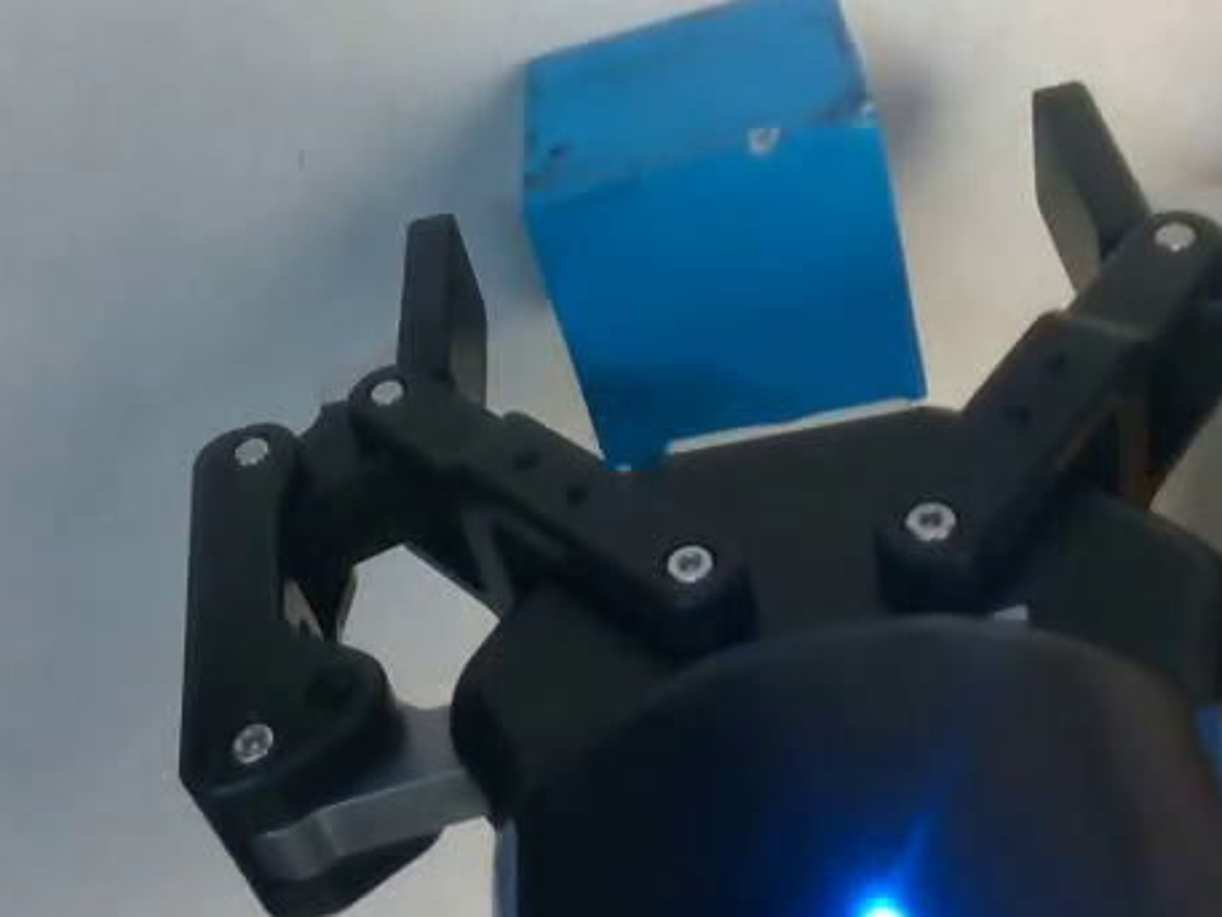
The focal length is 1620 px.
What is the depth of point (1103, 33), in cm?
26.0
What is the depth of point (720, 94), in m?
0.233
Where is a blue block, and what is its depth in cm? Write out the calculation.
Pixel: (709, 204)
Edges: (540, 266), (889, 183)
Size in pixels = √((889 − 540)² + (266 − 183)²) = 359 px
Real size ≈ 4.9 cm
Depth = focal length × real size / size in pixels = 1620 × 4.9 / 359 = 22.1 cm
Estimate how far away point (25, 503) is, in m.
0.319
